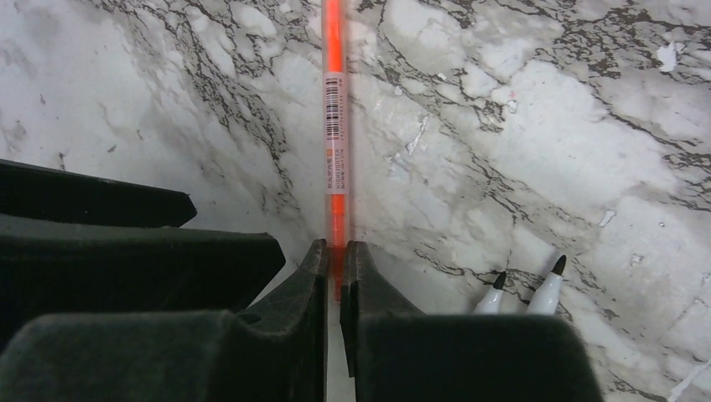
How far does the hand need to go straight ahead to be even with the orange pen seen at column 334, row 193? Still 1.7cm.
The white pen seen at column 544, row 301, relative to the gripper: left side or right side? I'm going with right.
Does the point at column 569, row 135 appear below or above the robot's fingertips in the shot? In the shot, the point at column 569, row 135 is above the robot's fingertips.
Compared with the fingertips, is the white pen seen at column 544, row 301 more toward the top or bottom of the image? The white pen seen at column 544, row 301 is closer to the bottom edge than the fingertips.
